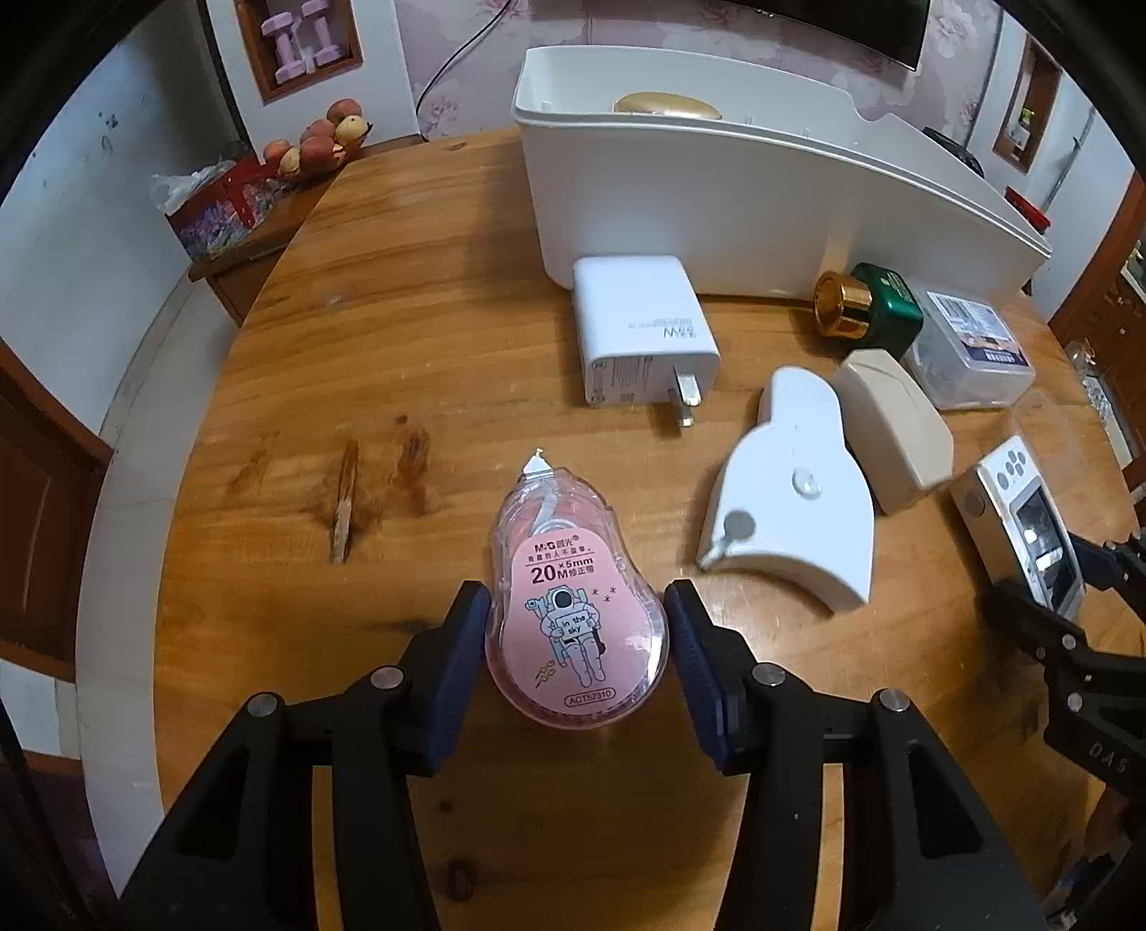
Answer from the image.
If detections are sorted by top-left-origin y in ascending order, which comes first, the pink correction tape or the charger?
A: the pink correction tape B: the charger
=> B
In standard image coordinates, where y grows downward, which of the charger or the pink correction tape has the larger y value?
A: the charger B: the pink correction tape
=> B
